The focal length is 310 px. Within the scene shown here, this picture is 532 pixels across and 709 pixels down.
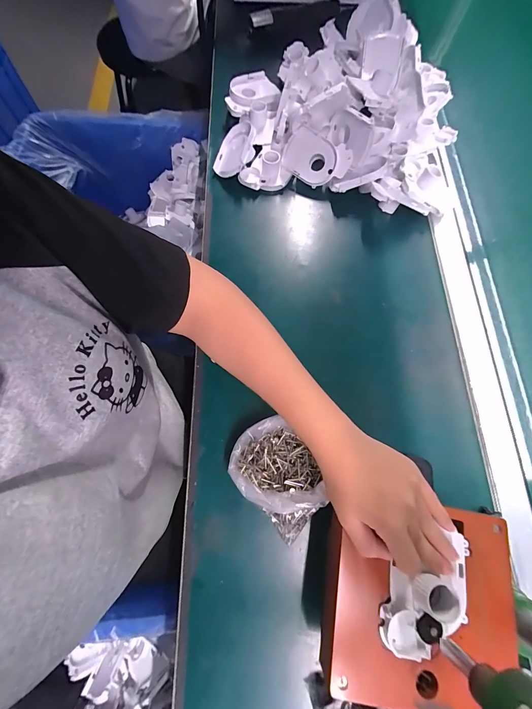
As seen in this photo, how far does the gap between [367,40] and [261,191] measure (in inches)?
10.73

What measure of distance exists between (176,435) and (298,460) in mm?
193

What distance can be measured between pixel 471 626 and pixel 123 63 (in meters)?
1.436

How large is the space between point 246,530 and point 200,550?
2.04 inches

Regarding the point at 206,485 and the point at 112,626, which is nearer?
the point at 206,485

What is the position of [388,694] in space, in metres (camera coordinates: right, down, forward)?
(0.095, 0.264, 0.241)

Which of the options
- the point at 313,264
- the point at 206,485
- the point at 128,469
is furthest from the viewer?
the point at 313,264

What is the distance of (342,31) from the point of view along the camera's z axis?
567 mm

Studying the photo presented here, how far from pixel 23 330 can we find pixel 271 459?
0.251 meters

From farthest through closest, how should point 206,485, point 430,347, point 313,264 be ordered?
point 313,264, point 430,347, point 206,485

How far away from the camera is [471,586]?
267mm

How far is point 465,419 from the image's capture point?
387 mm

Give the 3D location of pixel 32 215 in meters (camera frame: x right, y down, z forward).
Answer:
(-0.155, -0.092, 0.206)

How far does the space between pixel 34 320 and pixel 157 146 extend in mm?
716

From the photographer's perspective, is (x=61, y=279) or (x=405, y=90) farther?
(x=405, y=90)

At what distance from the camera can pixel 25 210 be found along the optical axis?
202mm

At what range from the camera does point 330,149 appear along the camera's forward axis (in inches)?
18.29

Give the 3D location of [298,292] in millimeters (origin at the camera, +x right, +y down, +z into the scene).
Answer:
(48, -89, 450)

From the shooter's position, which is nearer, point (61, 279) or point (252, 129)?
point (61, 279)

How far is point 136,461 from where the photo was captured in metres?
0.317

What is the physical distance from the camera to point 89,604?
20.7 cm

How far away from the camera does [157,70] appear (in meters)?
0.954

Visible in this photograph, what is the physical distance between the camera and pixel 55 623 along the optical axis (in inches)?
7.21
